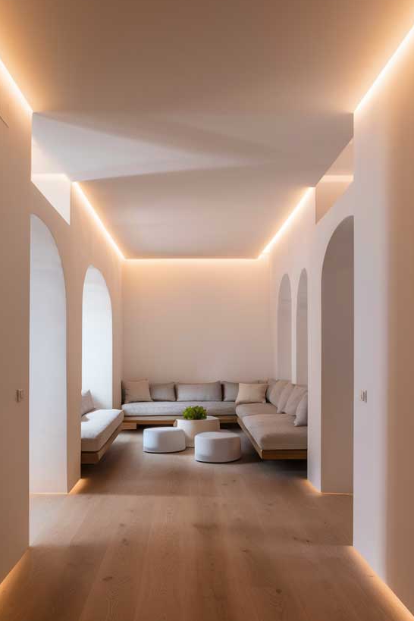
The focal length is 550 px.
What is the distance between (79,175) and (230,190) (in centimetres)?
147

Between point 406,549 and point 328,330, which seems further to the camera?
point 328,330

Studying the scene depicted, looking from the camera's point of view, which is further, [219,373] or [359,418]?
[219,373]

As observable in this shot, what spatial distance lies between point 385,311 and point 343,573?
154 centimetres

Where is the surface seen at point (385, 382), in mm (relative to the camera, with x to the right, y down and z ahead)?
(985, 401, 3067)

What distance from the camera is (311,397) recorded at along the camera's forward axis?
531 centimetres

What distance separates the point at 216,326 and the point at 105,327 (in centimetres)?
234

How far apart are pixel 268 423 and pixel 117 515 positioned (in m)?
2.46

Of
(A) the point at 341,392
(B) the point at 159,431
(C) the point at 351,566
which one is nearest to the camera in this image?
(C) the point at 351,566

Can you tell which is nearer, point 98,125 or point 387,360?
point 387,360

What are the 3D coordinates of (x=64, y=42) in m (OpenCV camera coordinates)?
(-0.72, -1.35, 2.90)

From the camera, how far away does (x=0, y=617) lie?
2566 millimetres

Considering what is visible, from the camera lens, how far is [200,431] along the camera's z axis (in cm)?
729

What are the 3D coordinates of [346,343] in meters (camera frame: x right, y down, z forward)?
(1.23, 0.30, 4.90)

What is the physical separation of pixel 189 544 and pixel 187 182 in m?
3.19

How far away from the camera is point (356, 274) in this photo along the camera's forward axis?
3.66 meters

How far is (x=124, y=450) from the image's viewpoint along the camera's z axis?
7006mm

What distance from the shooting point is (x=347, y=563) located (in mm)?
3300

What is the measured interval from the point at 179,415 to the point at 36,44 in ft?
21.3

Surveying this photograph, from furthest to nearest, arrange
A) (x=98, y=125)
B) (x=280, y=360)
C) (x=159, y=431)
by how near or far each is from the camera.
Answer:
(x=280, y=360) > (x=159, y=431) > (x=98, y=125)

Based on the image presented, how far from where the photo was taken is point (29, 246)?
3599 millimetres

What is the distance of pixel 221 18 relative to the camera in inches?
107

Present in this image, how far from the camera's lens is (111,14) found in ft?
8.73
